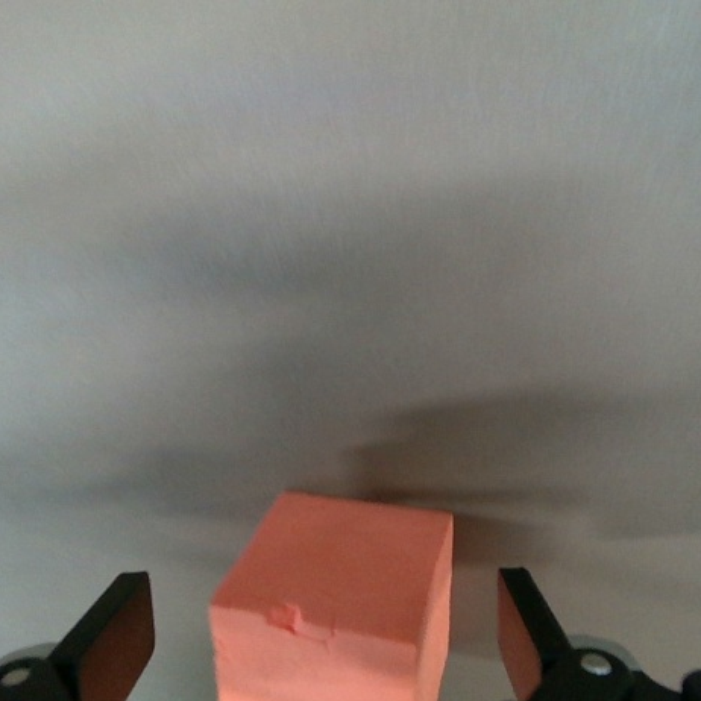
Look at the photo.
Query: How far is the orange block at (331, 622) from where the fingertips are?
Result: 2.3 centimetres.
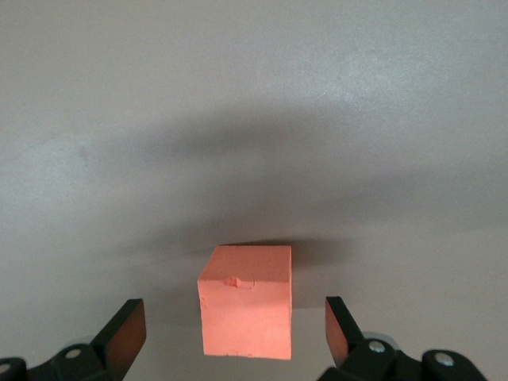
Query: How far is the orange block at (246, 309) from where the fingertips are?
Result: 5.4 centimetres.
